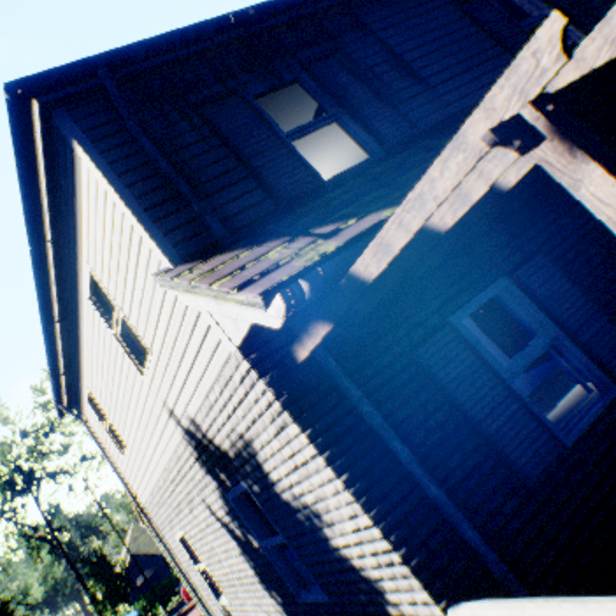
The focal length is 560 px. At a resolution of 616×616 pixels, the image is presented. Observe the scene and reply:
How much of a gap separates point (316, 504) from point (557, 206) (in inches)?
186

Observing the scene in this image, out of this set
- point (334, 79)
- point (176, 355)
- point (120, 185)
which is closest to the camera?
point (120, 185)

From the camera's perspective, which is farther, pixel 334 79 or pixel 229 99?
pixel 334 79

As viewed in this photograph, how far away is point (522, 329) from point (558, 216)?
153cm

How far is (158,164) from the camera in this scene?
5.63 metres

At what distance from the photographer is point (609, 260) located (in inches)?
287

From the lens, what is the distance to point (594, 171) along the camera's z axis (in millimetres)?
2457

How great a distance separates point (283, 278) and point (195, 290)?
0.96 meters

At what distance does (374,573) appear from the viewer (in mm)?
5217

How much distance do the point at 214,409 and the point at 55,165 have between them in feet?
11.3

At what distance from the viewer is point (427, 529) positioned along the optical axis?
4936 mm

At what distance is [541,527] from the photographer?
532cm

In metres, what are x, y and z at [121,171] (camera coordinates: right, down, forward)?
(-1.93, -1.42, 5.55)

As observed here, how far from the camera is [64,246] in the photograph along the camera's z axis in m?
7.68

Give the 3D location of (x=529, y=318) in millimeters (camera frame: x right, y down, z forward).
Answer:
(2358, 108, 6685)

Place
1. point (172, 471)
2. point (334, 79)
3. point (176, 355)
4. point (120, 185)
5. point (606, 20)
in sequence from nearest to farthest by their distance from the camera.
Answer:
point (606, 20) → point (120, 185) → point (176, 355) → point (334, 79) → point (172, 471)

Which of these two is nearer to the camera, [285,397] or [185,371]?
[285,397]

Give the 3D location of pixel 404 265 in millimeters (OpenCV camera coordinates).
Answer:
(733, -340, 4673)

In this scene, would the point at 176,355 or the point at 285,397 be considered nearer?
the point at 285,397

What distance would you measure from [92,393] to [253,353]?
295 inches

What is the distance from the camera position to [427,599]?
186 inches

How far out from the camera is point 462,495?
5.19 metres

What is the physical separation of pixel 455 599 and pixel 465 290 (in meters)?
2.99
